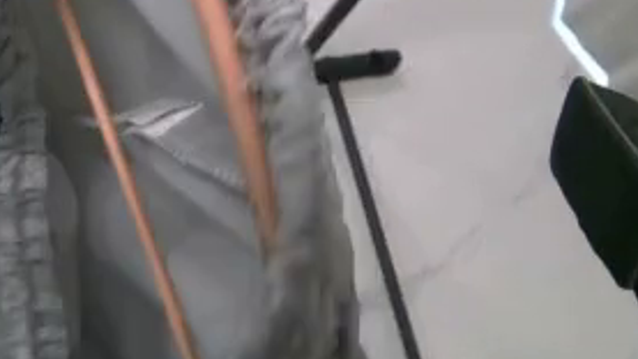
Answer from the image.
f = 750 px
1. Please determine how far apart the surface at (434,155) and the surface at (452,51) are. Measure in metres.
0.20 m
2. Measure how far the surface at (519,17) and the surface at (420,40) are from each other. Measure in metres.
0.22 m
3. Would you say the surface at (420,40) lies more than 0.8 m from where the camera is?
yep
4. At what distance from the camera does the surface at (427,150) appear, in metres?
1.25 m
